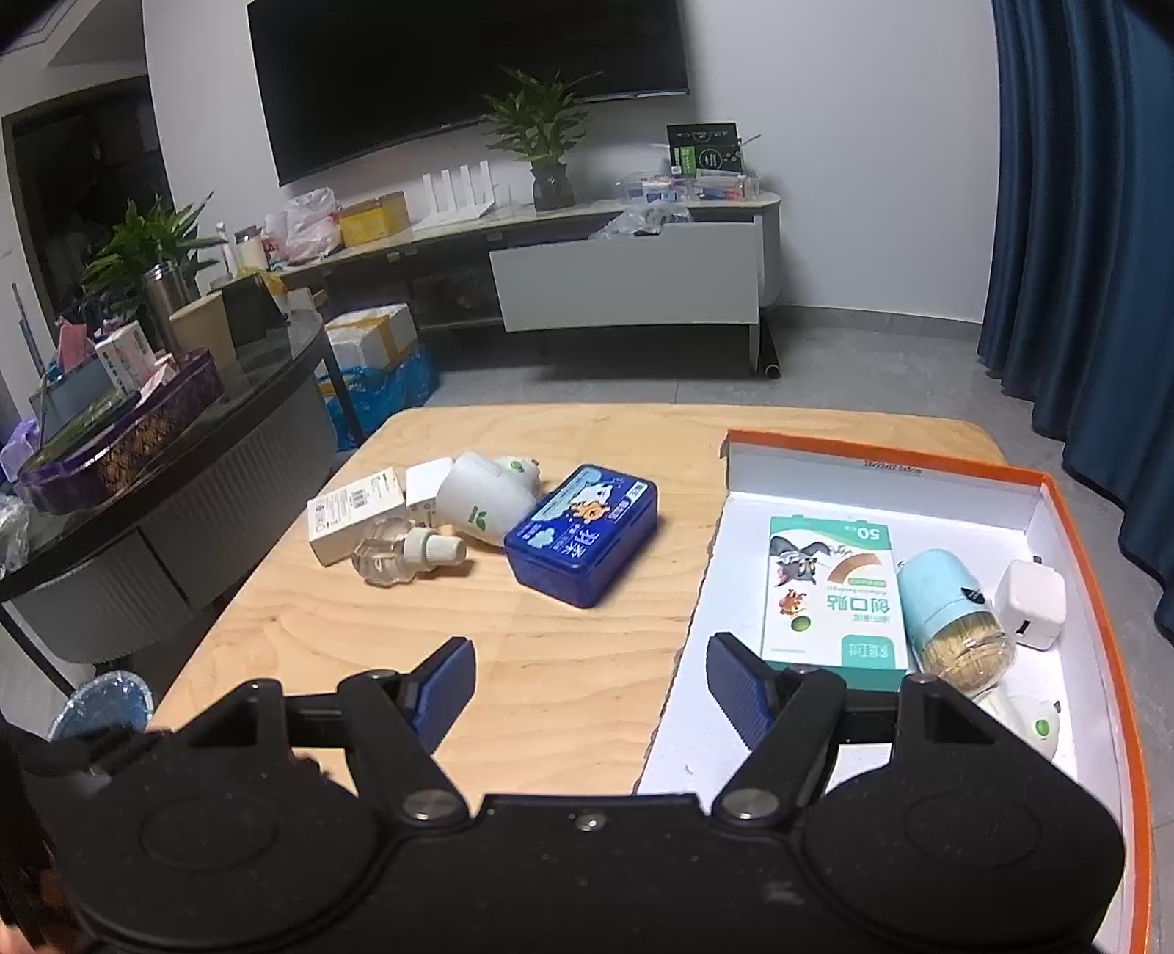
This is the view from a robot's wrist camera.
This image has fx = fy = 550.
> Is the width of the blue tin located at (569, 551) too great for fingers that open to 2 in?
a: No
b: Yes
b
> Which direction, right or left, would a robot push the blue tin located at (569, 551) to get it to the orange-rimmed white cardboard box located at (996, 514)?
a: right
b: left
a
